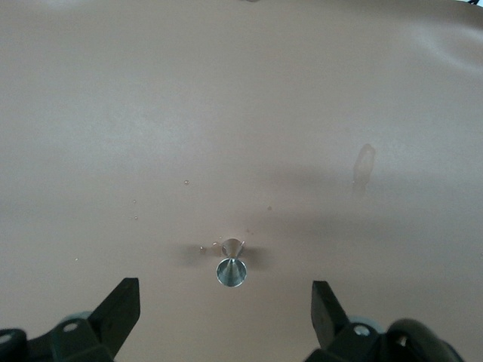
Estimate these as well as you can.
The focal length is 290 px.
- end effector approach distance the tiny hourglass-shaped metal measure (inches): 11.9
